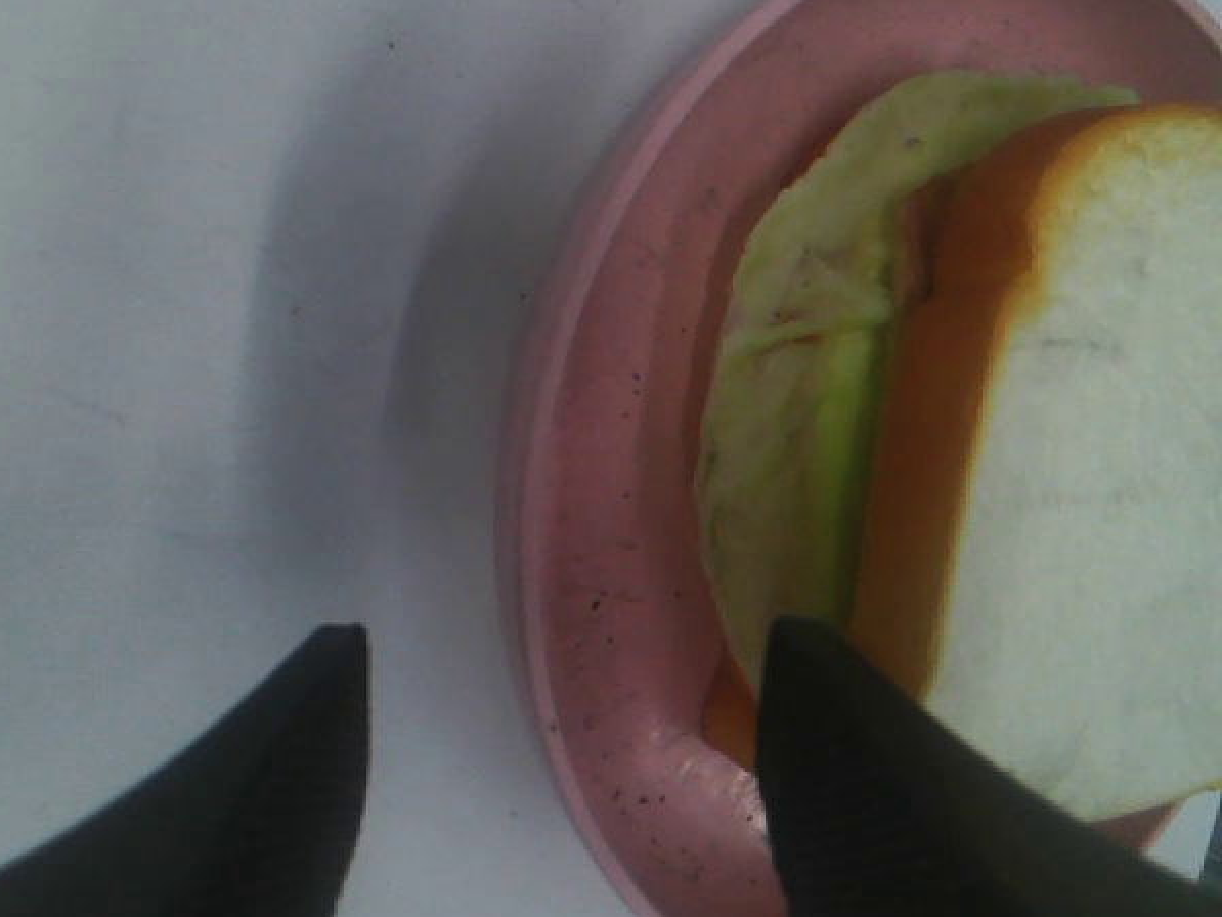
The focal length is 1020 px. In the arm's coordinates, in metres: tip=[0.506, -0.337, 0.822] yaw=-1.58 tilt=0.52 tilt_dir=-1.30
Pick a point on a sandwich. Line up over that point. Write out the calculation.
Sandwich: at (995, 471)
Where the gripper would land: (380, 538)
Gap right in the image ≈ 0.081 m
Gap up in the image ≈ 0.016 m
Image right, in the arm's axes = (cos(yaw), sin(yaw)) = (cos(-1.58), sin(-1.58)) = (-0.009, -1.000)
Image up, in the arm's axes = (-sin(yaw), cos(yaw)) = (1.000, -0.009)
Move = gap right * image right + gap up * image up = 0.081 * (-0.009, -1.000) + 0.016 * (1.000, -0.009) = (0.015, -0.081) m
New position = tip + move = (0.506, -0.337) + (0.015, -0.081) = (0.521, -0.418) m
Distance to move = sqrt(0.015^2 + (-0.081)^2) = 0.082 m
Lined up to begin with (within 0.02 m)? 0.082 >= 0.02, so no
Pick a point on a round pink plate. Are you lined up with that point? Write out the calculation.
Round pink plate: at (608, 492)
Where the gripper would land: (380, 538)
Gap right in the image ≈ 0.040 m
Gap up in the image ≈ 0.005 m
Image right, in the arm's axes = (cos(yaw), sin(yaw)) = (cos(-1.58), sin(-1.58)) = (-0.009, -1.000)
Image up, in the arm's axes = (-sin(yaw), cos(yaw)) = (1.000, -0.009)
Move = gap right * image right + gap up * image up = 0.040 * (-0.009, -1.000) + 0.005 * (1.000, -0.009) = (0.005, -0.040) m
New position = tip + move = (0.506, -0.337) + (0.005, -0.040) = (0.511, -0.377) m
Distance to move = sqrt(0.005^2 + (-0.040)^2) = 0.040 m
Lined up (within 0.02 m)? 0.040 >= 0.02, so no
